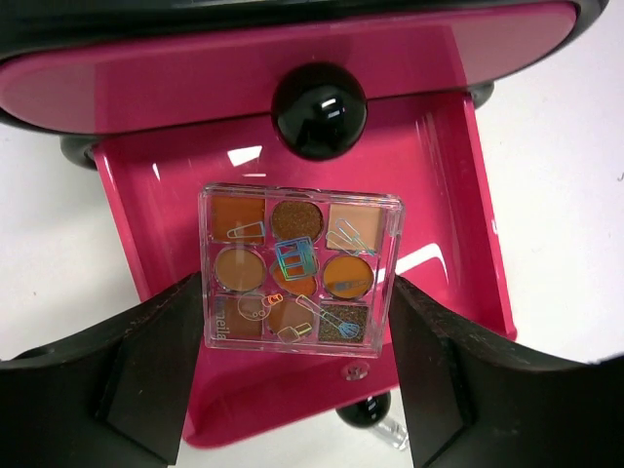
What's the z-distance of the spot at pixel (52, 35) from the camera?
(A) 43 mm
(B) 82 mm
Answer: (B)
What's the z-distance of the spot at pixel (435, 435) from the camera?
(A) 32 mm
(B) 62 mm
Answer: (B)
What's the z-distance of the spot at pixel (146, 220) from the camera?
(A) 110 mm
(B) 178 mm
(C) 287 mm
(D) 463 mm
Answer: (B)
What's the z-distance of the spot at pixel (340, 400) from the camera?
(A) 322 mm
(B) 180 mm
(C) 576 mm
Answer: (B)
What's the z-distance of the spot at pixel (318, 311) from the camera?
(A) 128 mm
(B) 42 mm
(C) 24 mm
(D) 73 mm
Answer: (A)
